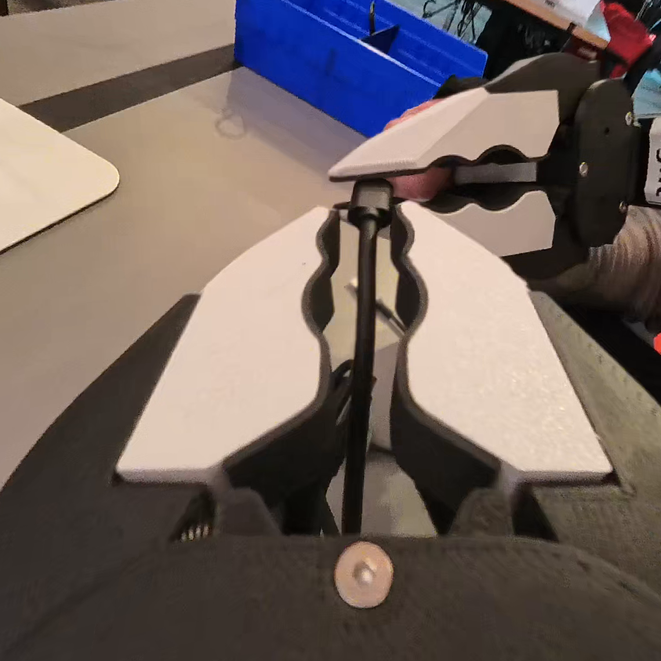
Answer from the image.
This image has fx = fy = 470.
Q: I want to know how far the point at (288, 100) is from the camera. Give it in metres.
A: Close to 0.54 metres.
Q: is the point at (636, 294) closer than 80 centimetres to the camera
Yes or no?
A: Yes
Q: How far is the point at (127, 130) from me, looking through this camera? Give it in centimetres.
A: I'd estimate 42 centimetres.
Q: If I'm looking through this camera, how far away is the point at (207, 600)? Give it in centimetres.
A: That's 5 centimetres.
